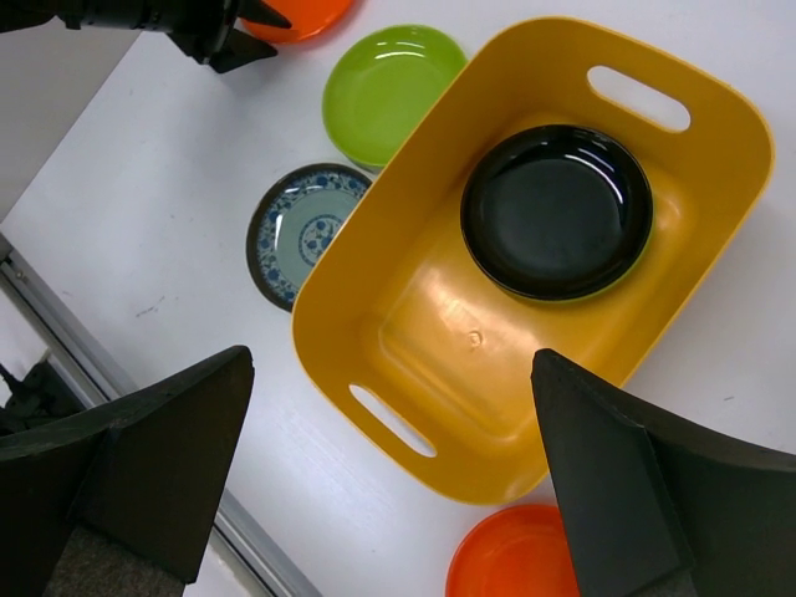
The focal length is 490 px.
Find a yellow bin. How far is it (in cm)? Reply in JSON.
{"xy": [399, 317], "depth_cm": 44.3}
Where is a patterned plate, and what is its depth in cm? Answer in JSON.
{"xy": [305, 208], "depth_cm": 48.9}
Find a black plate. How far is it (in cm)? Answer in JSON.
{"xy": [556, 204], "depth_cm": 40.8}
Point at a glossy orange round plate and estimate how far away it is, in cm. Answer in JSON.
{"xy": [515, 554], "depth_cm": 37.9}
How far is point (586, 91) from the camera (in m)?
0.379
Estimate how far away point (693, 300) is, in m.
0.384
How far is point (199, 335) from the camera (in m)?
0.500
